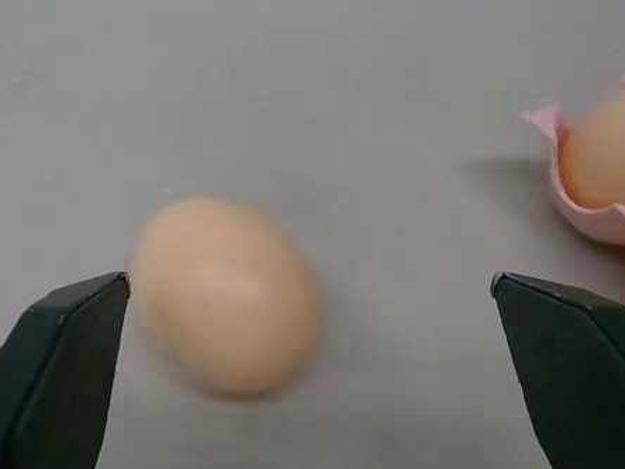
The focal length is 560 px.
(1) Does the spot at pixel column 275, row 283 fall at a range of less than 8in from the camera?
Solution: yes
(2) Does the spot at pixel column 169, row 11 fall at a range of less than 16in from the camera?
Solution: yes
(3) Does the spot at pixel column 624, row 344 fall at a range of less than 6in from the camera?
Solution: yes
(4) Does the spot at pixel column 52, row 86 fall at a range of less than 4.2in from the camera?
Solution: no
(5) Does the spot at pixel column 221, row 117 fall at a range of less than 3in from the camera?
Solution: no
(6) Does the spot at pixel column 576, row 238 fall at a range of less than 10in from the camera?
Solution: yes
